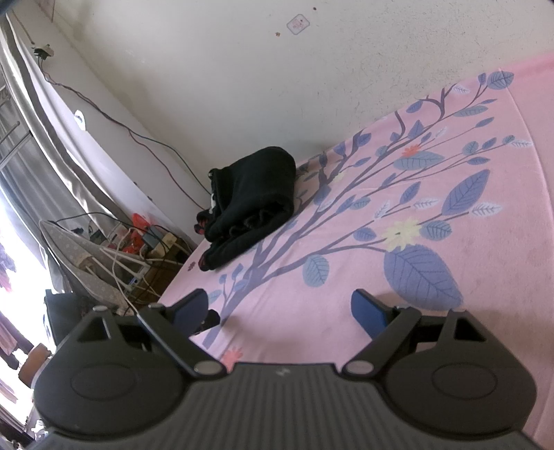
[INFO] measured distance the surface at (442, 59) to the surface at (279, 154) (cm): 31
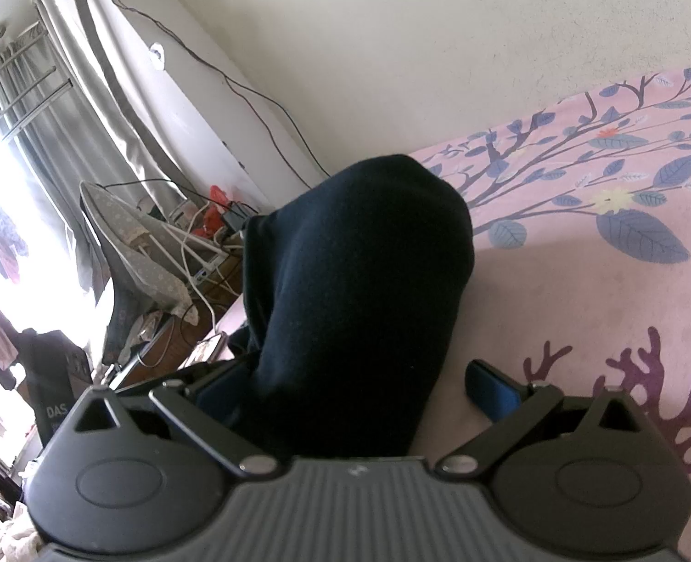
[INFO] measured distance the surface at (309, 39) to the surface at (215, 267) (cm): 51
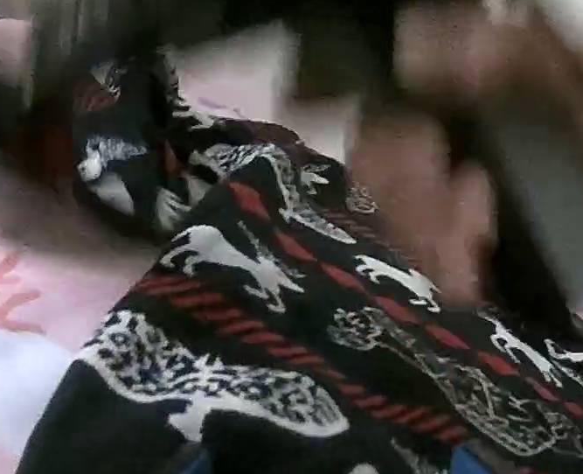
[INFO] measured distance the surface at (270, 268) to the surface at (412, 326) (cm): 9
